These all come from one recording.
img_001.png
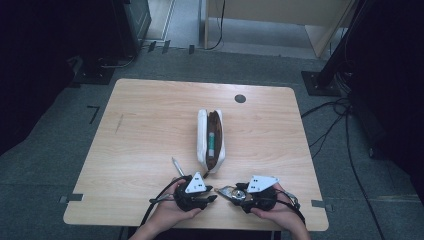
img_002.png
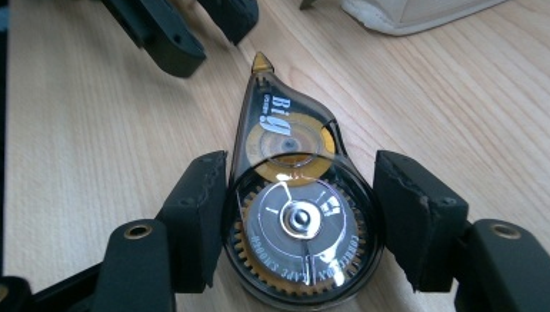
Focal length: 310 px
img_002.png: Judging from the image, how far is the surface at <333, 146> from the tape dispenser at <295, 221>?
The real-world distance between the surface at <333, 146> and the tape dispenser at <295, 221> is approximately 2.8 cm.
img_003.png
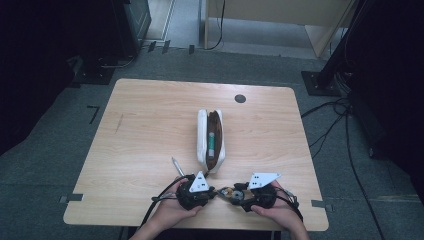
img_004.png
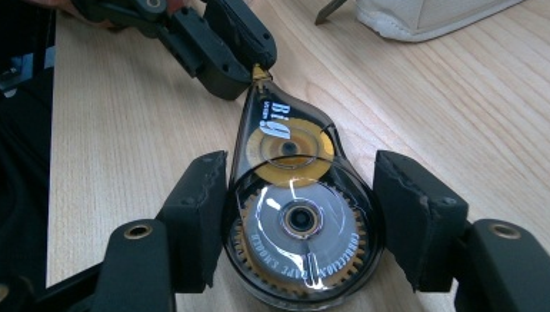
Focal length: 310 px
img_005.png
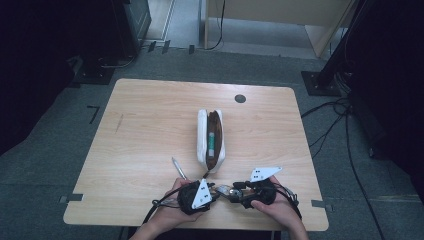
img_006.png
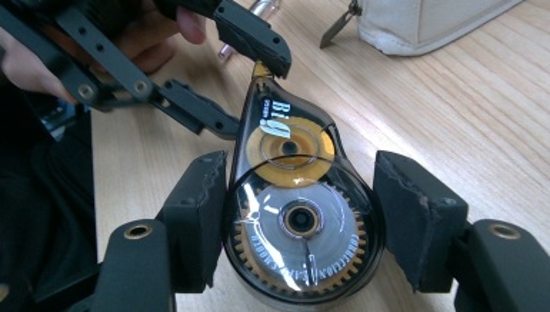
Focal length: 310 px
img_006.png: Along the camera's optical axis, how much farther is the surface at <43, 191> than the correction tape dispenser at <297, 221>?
Along the optical axis, the surface at <43, 191> lies beyond the correction tape dispenser at <297, 221> by 21.0 cm.
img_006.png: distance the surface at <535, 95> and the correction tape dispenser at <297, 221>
Between the surface at <535, 95> and the correction tape dispenser at <297, 221>, the distance is 11.3 cm.
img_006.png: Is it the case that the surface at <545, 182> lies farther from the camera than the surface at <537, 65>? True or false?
false
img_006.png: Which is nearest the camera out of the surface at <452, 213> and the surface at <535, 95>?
For the surface at <452, 213> versus the surface at <535, 95>, closer to the camera is the surface at <452, 213>.
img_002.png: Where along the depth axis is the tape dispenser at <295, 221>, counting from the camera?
The z-distance from the camera to the tape dispenser at <295, 221> is 8.1 cm.
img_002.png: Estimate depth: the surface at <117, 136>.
The z-distance from the camera to the surface at <117, 136> is 13.1 cm.
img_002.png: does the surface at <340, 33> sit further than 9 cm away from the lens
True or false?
true
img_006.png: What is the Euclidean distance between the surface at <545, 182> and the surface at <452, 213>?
The Euclidean distance from the surface at <545, 182> to the surface at <452, 213> measures 6.8 cm.
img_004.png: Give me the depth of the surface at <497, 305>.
The depth of the surface at <497, 305> is 5.1 cm.
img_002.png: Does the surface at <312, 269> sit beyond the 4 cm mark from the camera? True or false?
true
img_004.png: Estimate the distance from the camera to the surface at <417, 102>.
The depth of the surface at <417, 102> is 13.0 cm.
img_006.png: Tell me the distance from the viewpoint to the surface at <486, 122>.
In camera coordinates, the surface at <486, 122> has a depth of 12.2 cm.
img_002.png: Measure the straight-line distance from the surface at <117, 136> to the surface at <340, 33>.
The estimated distance from the surface at <340, 33> to the surface at <117, 136> is 11.6 cm.
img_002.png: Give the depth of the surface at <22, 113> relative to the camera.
The distance between the camera and the surface at <22, 113> comes out to 14.0 cm.
